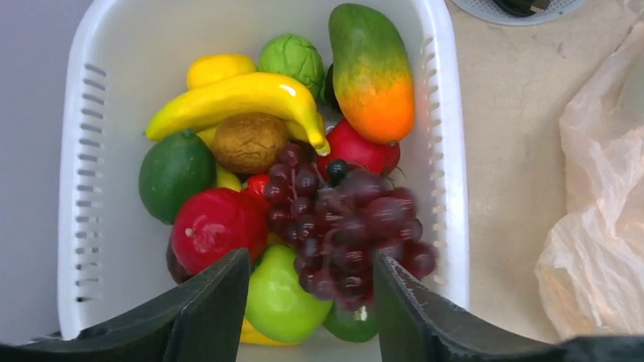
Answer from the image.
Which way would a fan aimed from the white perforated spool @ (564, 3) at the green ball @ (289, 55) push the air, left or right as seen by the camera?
left
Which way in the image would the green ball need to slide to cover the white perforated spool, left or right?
right
